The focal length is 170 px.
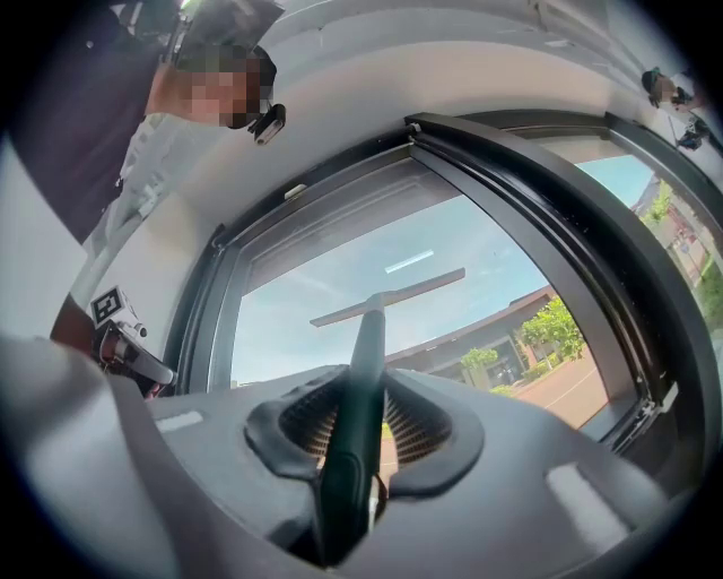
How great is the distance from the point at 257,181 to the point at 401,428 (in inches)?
29.07

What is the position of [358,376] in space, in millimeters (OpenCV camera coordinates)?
(-4, 54, 99)

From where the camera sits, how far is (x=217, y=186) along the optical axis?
0.454m

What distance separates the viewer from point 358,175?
44.2 cm

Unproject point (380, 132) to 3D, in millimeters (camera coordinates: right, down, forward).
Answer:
(48, -513, 453)

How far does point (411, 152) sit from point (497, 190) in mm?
297

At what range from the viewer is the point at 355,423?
8.0 centimetres

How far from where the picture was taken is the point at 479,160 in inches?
10.28

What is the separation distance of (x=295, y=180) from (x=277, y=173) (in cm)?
6.8

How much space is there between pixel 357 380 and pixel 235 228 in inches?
26.60

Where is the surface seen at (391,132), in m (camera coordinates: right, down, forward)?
(0.087, -0.521, 0.457)

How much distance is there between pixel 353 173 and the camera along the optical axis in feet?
1.429

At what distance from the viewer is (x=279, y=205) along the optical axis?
467 mm

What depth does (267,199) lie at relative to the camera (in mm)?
558

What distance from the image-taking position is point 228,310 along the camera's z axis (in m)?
0.461

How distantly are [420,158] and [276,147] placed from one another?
0.462 meters

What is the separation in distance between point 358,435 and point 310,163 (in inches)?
26.83

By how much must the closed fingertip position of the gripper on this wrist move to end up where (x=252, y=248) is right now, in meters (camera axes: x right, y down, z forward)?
(-0.441, -0.212, 0.496)

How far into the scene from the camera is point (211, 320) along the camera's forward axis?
39.5cm
